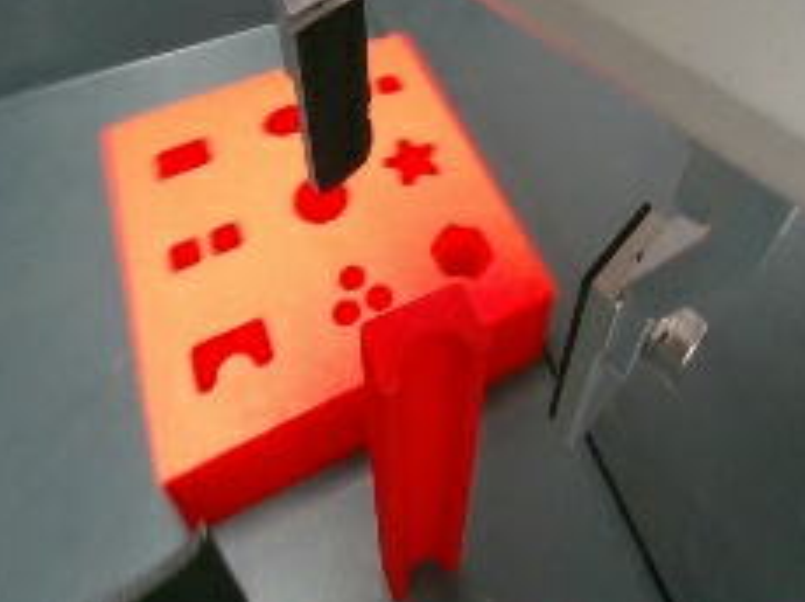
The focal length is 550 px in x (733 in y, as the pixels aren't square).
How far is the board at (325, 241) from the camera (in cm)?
32.2
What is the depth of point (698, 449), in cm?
28.2
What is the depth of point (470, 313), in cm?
18.0
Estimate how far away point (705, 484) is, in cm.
27.8
